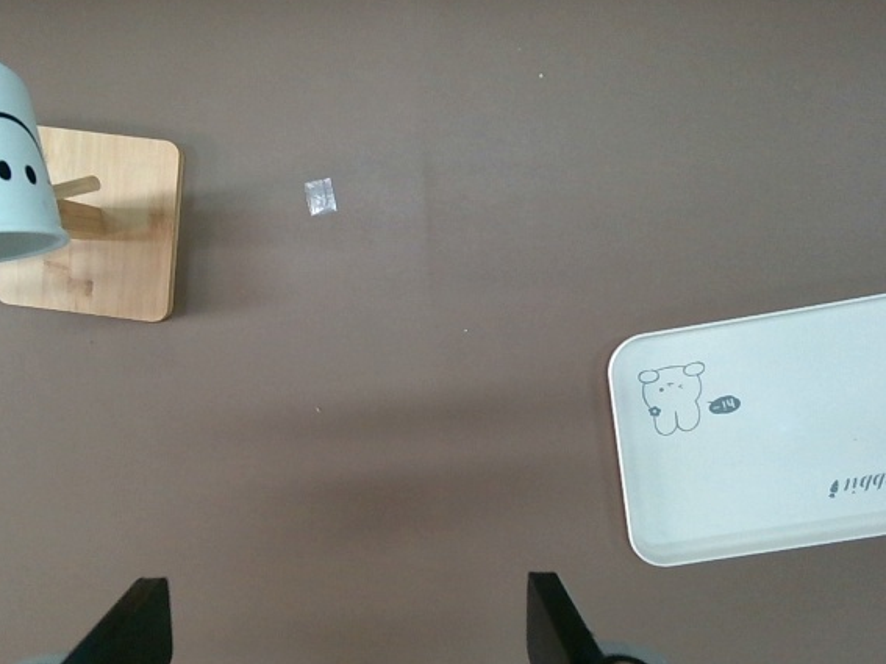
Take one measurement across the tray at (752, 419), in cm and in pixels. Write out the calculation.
True size ≈ 21.5 cm
Edges: (743, 320), (776, 549)
Size in pixels = √((776 − 743)² + (549 − 320)²) = 231 px
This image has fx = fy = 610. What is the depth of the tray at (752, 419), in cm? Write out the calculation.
Depth = focal length × true size / size in pixels = 610 × 21.5 / 231 = 56.8 cm
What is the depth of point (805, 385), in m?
0.536
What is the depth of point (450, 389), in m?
0.549
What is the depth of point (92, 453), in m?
0.567
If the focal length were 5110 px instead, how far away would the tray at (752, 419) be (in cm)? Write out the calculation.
Depth = focal length × true size / size in pixels = 5110 × 21.5 / 231 = 475.6 cm
